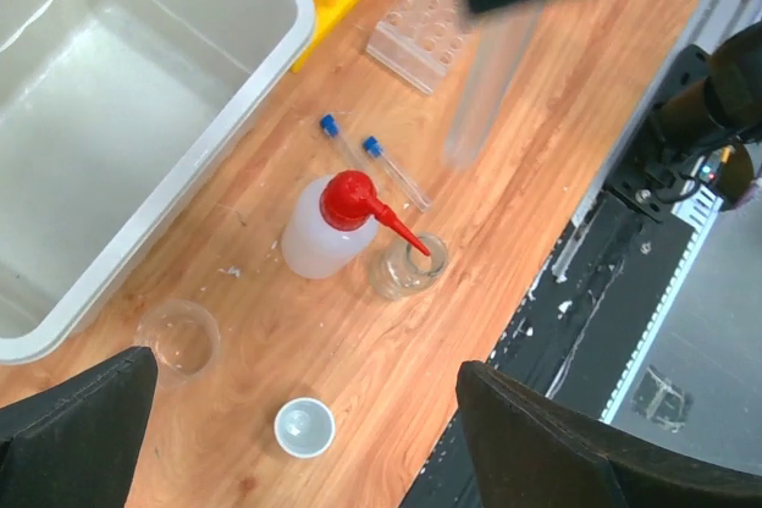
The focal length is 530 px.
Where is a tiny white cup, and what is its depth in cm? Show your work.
Pixel: (305, 424)
Opposite edges: (283, 406), (325, 448)
Size in the image = √((325 − 283)² + (448 − 406)²) = 59 px
True size ≈ 4.5 cm
Distance from the camera = focal length × true size / size in the image = 530 × 4.5 / 59 = 40.4 cm
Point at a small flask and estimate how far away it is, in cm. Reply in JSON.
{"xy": [406, 271], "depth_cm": 41.0}
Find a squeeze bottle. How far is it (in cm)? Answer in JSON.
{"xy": [341, 213], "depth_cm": 32.3}
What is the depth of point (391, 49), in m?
0.478
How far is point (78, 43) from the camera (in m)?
0.442
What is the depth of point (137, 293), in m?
0.426
